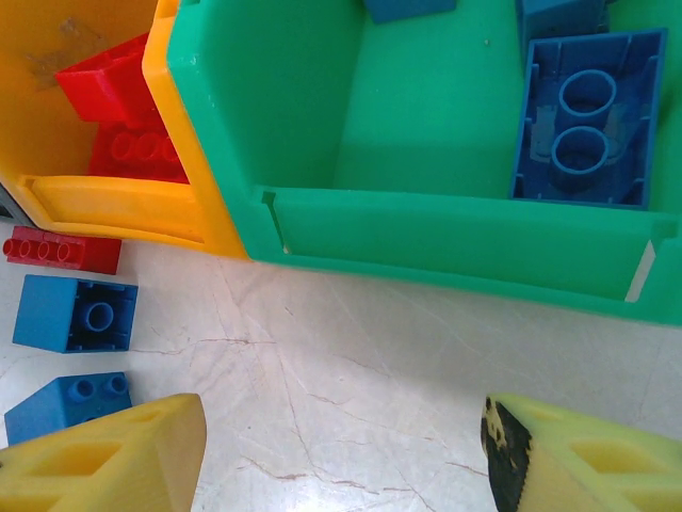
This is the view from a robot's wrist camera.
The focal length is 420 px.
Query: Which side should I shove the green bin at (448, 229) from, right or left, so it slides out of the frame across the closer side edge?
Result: Left.
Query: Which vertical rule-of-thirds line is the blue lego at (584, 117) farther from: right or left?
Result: Left.
